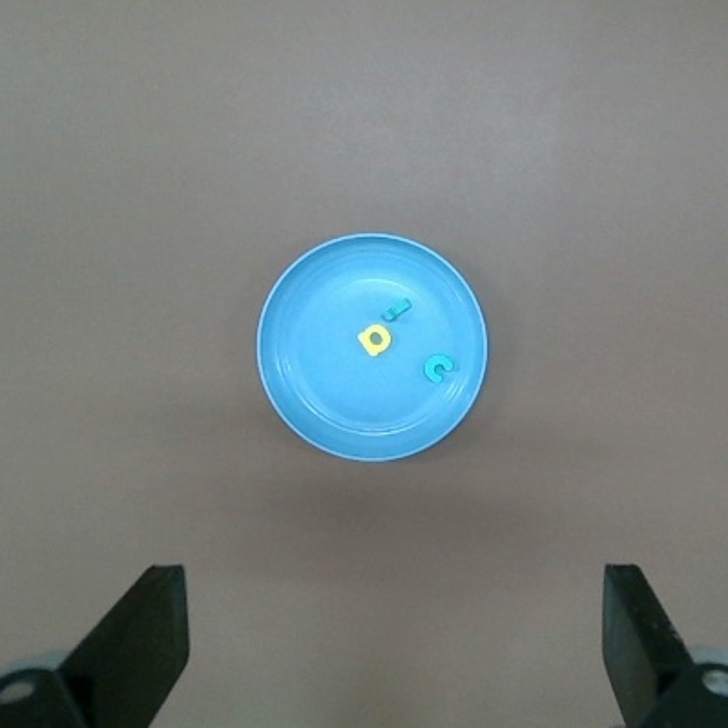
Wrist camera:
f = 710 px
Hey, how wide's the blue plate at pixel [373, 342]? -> Around 19.7 centimetres
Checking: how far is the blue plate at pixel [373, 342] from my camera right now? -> Around 62.3 centimetres
